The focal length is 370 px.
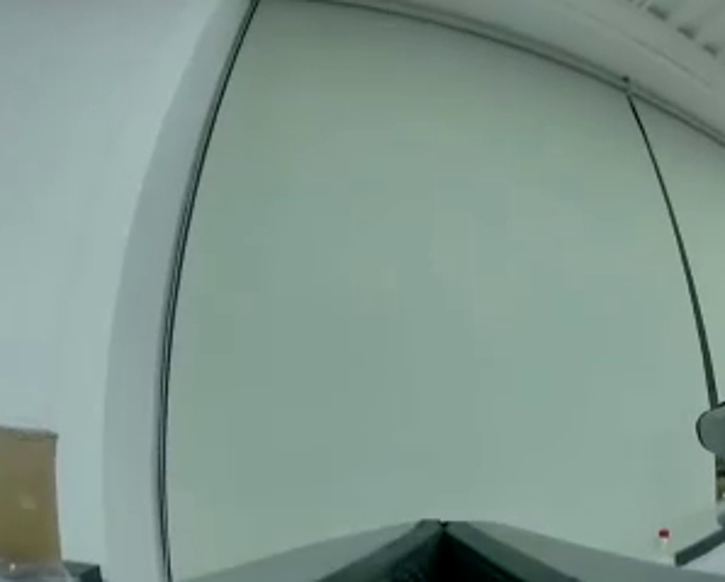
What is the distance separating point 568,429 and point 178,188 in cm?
118.2

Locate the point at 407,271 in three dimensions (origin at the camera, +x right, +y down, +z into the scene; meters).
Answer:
(0.114, -0.051, 0.940)

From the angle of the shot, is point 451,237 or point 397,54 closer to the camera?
point 451,237

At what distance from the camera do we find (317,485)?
2.401 ft

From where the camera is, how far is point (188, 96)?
87.9 centimetres

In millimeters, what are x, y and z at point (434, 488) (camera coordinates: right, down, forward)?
(155, 452, 753)

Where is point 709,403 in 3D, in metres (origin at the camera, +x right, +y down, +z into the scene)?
(1.253, 0.374, 0.933)

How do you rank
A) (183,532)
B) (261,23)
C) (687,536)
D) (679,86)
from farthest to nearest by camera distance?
1. (679,86)
2. (261,23)
3. (687,536)
4. (183,532)

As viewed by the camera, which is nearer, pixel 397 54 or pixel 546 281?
pixel 546 281

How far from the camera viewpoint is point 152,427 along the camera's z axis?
0.709m

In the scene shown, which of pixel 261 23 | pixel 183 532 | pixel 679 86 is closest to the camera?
pixel 183 532

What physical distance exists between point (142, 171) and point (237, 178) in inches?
11.25

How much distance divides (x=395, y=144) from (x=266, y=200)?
1.358 feet

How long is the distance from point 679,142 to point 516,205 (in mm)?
1312

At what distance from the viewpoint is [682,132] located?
4.899 feet

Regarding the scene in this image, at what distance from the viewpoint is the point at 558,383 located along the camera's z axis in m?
0.884

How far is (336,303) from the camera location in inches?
34.91

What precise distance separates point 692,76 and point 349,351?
7.401 feet

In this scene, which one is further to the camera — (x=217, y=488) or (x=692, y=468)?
(x=692, y=468)

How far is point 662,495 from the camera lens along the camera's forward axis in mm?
792

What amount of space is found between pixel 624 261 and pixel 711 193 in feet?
3.243

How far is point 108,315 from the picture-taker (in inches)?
23.92

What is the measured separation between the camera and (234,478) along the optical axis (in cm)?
71.7
